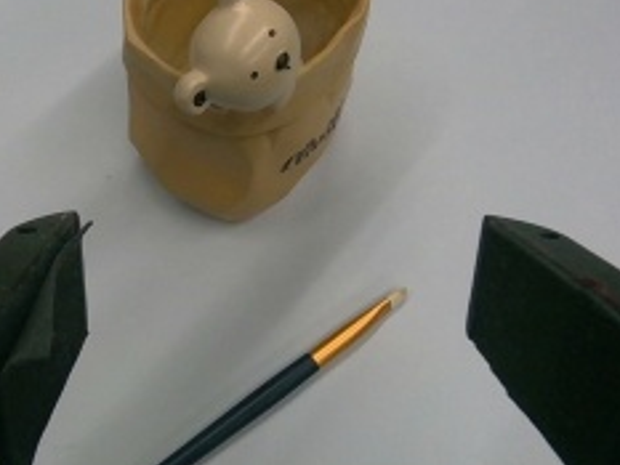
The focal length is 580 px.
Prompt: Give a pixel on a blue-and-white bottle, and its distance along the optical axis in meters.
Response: not in this picture

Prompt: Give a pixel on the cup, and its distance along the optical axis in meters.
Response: (246,57), 0.13 m

